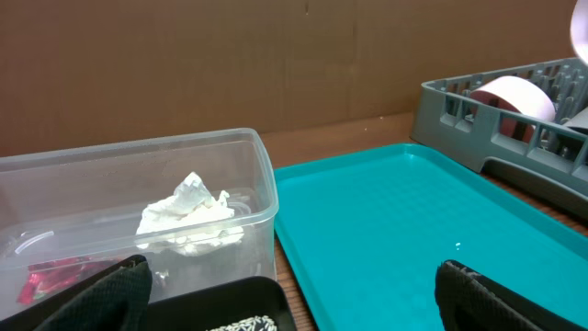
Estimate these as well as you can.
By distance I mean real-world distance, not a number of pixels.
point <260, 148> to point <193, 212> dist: 9.8 centimeters.
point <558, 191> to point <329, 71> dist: 41.2 centimeters.
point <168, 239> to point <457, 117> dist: 47.9 centimeters.
